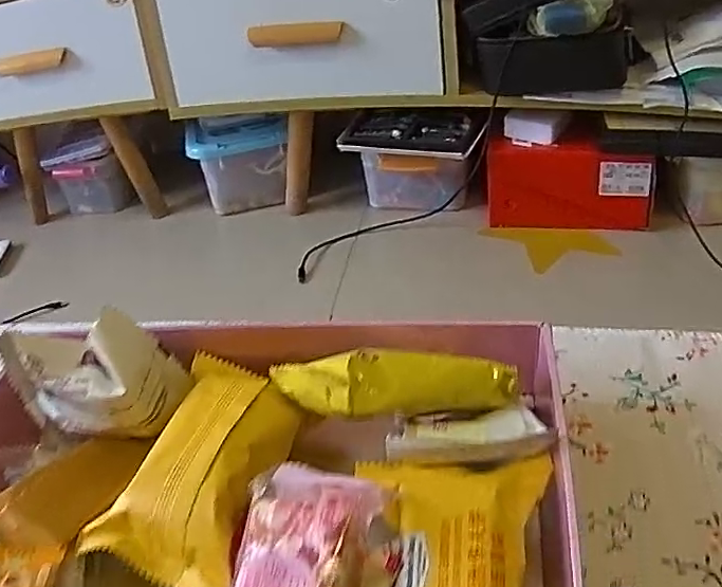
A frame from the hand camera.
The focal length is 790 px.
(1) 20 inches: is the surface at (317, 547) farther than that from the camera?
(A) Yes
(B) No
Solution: B
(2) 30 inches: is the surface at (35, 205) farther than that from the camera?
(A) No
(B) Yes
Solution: B
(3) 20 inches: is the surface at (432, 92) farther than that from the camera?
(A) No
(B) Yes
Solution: B
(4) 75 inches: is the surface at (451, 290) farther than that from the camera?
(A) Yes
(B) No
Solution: B
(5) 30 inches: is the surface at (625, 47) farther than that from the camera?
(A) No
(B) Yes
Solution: B
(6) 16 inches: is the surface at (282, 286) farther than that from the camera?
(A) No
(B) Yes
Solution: B
